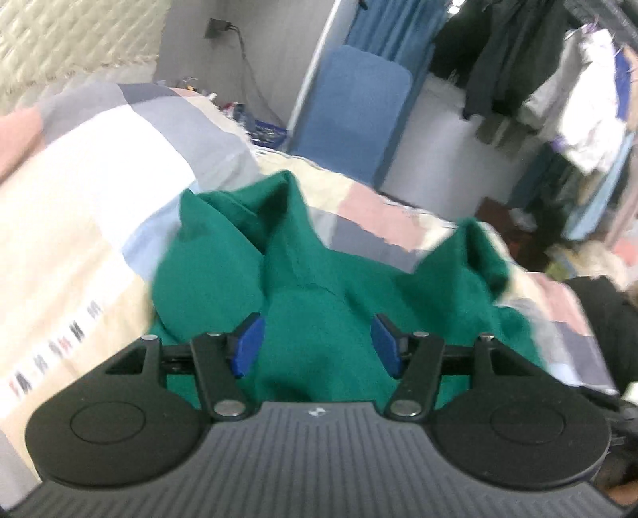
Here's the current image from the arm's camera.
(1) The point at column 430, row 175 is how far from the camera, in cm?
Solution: That's 214.4 cm.
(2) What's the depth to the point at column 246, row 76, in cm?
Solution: I'd estimate 106.8 cm.
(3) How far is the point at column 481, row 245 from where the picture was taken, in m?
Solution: 0.291 m, roughly.
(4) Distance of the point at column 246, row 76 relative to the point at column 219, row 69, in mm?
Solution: I get 131 mm.
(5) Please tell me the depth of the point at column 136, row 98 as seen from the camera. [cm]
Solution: 38.1 cm, roughly.
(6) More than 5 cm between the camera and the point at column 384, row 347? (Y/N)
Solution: Y
